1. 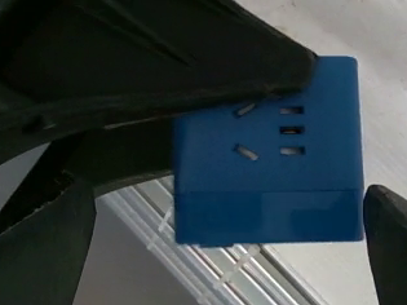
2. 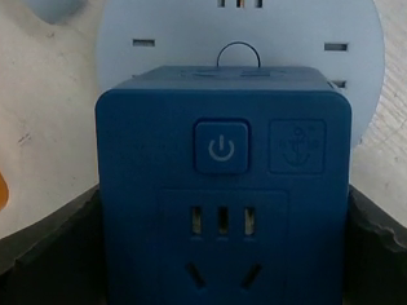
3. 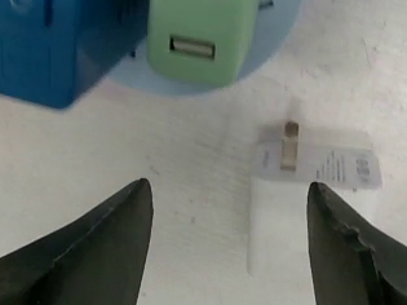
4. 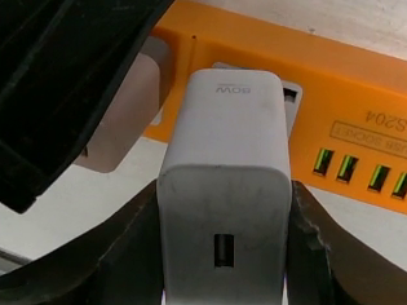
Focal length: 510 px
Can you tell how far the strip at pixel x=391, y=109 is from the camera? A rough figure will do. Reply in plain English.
Relative to the camera, the strip at pixel x=391, y=109 sits at a depth of 7 inches.
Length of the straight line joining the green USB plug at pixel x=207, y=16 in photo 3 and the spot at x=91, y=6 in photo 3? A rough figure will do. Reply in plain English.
Measured point to point, the green USB plug at pixel x=207, y=16 in photo 3 and the spot at x=91, y=6 in photo 3 are 1 inch apart.
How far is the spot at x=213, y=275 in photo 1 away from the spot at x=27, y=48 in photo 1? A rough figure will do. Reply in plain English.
Measured point to point, the spot at x=213, y=275 in photo 1 and the spot at x=27, y=48 in photo 1 are 13 inches apart.
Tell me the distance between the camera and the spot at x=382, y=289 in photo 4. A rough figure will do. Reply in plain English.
From the lens, the spot at x=382, y=289 in photo 4 is about 3 inches away.
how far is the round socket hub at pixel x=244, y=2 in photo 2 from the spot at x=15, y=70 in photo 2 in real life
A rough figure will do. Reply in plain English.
In the real scene, the spot at x=15, y=70 in photo 2 and the round socket hub at pixel x=244, y=2 in photo 2 are separated by 4 inches, point to point.
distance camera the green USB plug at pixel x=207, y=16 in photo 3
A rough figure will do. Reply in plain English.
The z-distance from the camera to the green USB plug at pixel x=207, y=16 in photo 3 is 5 inches.
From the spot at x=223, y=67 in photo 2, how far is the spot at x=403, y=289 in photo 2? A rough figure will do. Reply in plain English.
Measured in 3D, the distance from the spot at x=223, y=67 in photo 2 to the spot at x=403, y=289 in photo 2 is 4 inches.
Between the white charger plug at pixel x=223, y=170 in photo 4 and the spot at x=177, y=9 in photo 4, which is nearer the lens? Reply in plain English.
Looking at the spot at x=177, y=9 in photo 4 and the white charger plug at pixel x=223, y=170 in photo 4, what sits nearer the lens is the white charger plug at pixel x=223, y=170 in photo 4.
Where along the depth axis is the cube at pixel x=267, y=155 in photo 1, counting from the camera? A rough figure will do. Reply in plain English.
The cube at pixel x=267, y=155 in photo 1 has a depth from the camera of 6 inches.
